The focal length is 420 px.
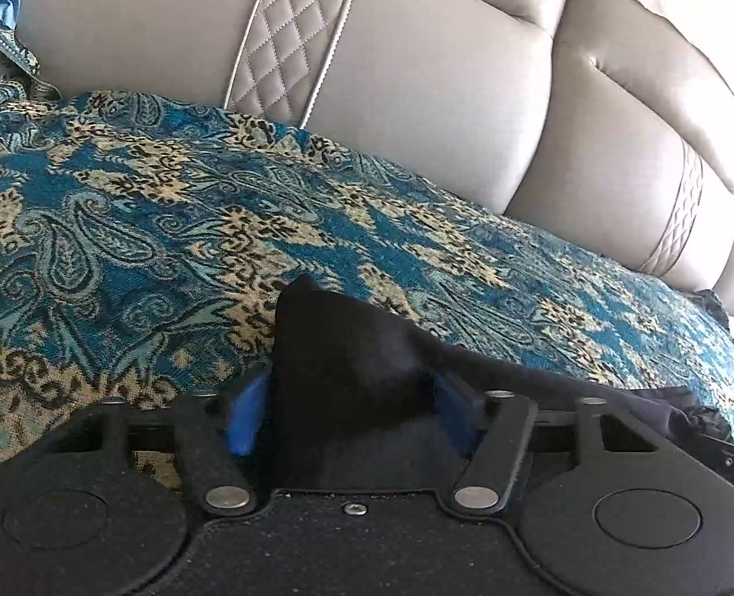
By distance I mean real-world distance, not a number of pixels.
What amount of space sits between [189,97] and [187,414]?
359 mm

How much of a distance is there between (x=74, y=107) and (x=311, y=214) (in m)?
0.272

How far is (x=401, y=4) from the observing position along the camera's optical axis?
35.1cm

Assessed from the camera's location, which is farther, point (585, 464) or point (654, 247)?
point (654, 247)

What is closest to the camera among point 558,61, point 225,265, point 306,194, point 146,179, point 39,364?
point 39,364

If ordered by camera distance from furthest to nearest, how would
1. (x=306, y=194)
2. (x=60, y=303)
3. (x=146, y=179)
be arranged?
(x=306, y=194) > (x=146, y=179) > (x=60, y=303)

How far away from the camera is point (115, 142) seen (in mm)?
262

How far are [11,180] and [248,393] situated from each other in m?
0.218

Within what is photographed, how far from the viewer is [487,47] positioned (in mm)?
399

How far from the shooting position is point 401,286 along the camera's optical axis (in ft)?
0.806

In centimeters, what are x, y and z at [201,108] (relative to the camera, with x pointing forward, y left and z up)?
(34.0, 15.2, 17.3)

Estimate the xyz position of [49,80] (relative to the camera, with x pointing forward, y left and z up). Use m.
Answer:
(0.298, 0.326, 0.217)

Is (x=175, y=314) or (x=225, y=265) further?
(x=225, y=265)

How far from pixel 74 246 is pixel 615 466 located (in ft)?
0.741

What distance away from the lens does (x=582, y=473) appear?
64mm

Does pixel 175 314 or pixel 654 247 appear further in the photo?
pixel 654 247

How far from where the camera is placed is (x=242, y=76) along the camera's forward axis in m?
0.346

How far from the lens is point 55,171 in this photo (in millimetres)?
207

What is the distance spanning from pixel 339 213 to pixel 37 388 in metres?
0.218

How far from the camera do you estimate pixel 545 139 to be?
47.9 centimetres

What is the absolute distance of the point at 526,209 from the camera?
20.56 inches

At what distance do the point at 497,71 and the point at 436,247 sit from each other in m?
0.262

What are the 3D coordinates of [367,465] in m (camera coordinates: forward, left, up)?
(0.131, 0.000, -0.055)
